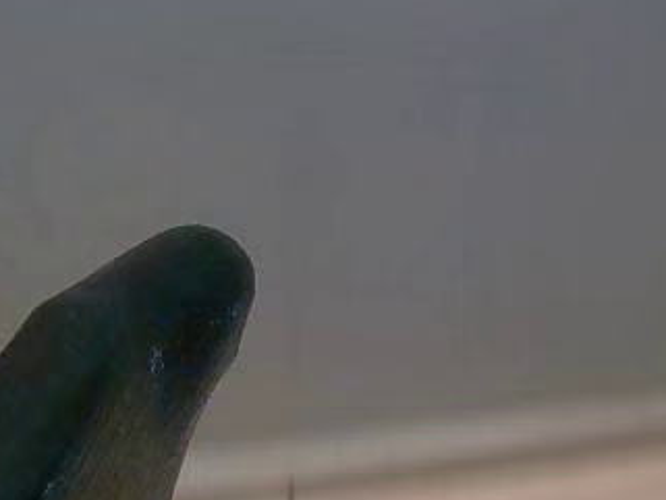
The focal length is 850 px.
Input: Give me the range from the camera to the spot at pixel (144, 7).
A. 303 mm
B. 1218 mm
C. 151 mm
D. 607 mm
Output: A.
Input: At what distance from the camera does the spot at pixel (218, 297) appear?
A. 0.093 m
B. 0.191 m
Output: A.
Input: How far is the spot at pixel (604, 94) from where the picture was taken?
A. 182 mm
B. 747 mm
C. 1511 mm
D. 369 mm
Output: D.
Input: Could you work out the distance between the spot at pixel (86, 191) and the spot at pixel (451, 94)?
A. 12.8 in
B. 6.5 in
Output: B.
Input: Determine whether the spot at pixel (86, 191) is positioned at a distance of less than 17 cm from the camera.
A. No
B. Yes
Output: A.
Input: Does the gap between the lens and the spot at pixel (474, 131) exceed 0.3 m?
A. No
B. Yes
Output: B.
